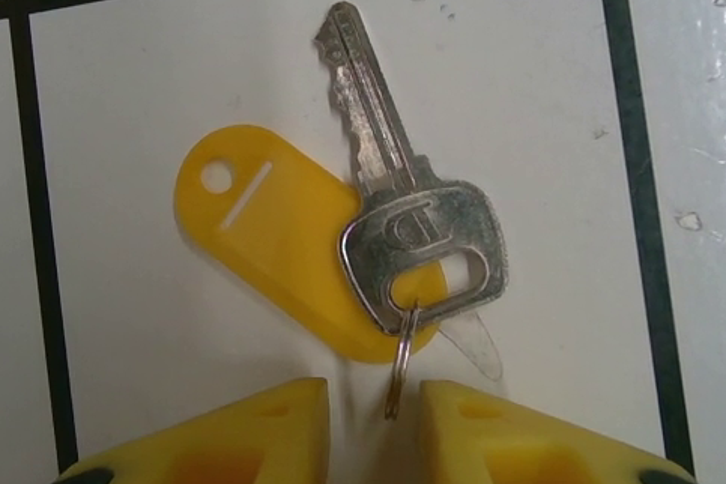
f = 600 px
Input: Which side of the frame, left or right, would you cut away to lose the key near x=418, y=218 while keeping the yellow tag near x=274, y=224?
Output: right
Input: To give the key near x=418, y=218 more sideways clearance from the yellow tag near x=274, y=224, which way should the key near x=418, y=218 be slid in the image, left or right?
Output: right
